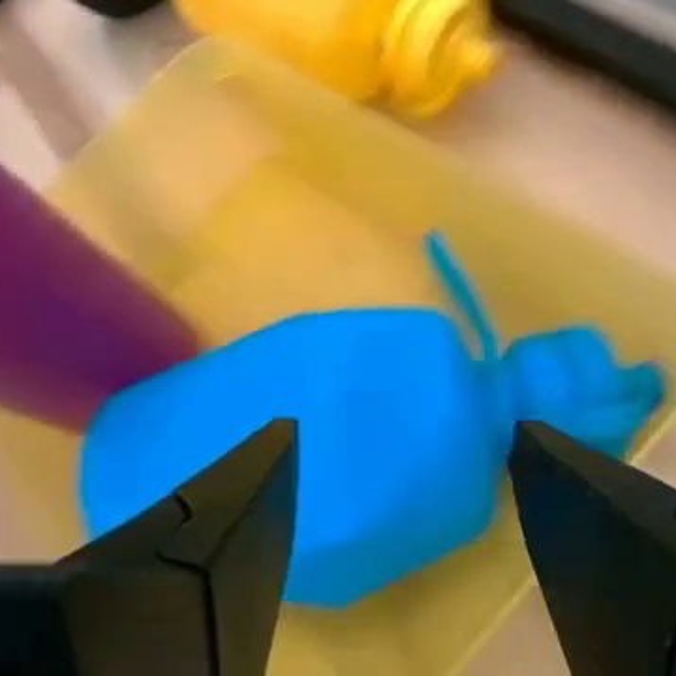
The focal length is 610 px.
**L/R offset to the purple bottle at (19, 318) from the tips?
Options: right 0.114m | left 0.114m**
left 0.114m

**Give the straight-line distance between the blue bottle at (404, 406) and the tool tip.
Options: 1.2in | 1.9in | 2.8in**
2.8in

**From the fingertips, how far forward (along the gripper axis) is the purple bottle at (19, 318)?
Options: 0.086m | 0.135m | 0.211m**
0.086m

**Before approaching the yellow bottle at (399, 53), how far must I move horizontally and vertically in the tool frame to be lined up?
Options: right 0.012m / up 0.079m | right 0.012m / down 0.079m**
right 0.012m / up 0.079m

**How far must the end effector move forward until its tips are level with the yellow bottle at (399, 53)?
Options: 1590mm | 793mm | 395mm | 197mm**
197mm

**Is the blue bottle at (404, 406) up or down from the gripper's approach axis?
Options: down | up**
down

